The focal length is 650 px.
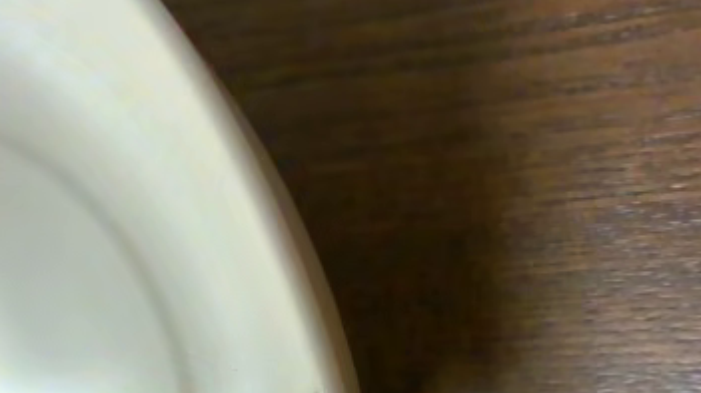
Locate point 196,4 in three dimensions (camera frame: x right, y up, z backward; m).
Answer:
(-0.026, 0.033, -0.110)

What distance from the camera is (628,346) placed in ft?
0.328

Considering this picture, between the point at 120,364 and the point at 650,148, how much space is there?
0.313 feet

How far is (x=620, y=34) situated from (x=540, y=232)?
32mm

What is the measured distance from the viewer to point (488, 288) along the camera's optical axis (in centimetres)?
10.3

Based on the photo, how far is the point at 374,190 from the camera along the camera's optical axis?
106mm

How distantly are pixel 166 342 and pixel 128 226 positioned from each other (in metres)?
0.021

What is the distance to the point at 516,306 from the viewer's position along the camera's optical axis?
0.337 ft

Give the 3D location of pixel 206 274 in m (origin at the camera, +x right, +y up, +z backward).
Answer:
(-0.024, -0.013, -0.107)

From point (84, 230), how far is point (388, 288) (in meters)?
0.055

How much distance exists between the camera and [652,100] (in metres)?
0.097

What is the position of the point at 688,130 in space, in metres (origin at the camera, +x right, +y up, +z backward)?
(0.050, 0.010, -0.096)

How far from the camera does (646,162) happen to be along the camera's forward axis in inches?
3.85

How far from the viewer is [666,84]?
0.317 feet

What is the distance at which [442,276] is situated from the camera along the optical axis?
10.5 centimetres

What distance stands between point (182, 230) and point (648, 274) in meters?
0.074

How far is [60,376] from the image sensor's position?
11.8 centimetres

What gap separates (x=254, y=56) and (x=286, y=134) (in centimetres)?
1.4
